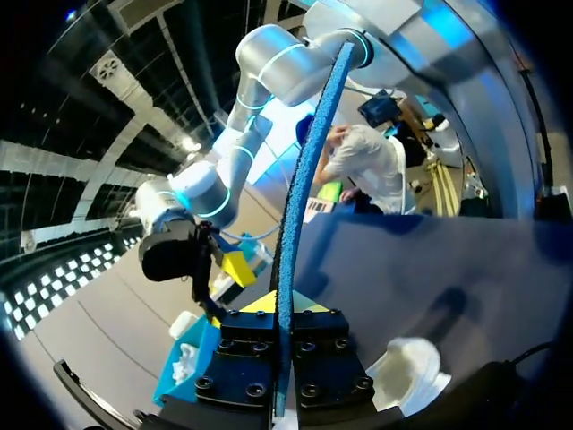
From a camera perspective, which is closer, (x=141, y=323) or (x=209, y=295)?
(x=209, y=295)

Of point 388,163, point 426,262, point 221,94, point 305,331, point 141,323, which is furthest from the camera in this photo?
point 221,94

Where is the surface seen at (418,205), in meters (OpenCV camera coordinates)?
(1.277, -0.131, 1.486)

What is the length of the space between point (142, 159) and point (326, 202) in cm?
566.2

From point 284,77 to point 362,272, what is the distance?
45.1 cm

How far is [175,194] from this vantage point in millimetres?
341

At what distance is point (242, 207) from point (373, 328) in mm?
2155

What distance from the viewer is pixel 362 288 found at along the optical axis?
38.4 centimetres

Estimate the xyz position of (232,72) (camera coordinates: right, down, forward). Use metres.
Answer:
(-1.584, -4.416, 4.257)

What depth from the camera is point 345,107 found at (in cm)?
216.4

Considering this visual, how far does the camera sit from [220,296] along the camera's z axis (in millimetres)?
1719

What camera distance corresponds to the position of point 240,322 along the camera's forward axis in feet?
0.24

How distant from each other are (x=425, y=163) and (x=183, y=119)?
5.93m

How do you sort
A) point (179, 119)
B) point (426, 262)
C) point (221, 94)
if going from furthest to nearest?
point (221, 94) → point (179, 119) → point (426, 262)

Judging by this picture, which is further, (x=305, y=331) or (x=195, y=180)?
(x=195, y=180)

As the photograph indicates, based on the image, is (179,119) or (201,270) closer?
(201,270)

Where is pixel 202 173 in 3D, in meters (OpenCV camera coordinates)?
(-0.179, -0.100, 0.376)

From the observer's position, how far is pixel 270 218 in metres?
2.31

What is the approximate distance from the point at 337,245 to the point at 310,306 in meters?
0.56

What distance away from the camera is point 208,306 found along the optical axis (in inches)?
9.59

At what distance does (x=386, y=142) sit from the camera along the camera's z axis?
2.806 ft

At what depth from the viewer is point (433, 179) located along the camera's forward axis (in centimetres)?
150.7

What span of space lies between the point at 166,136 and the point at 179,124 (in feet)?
1.75
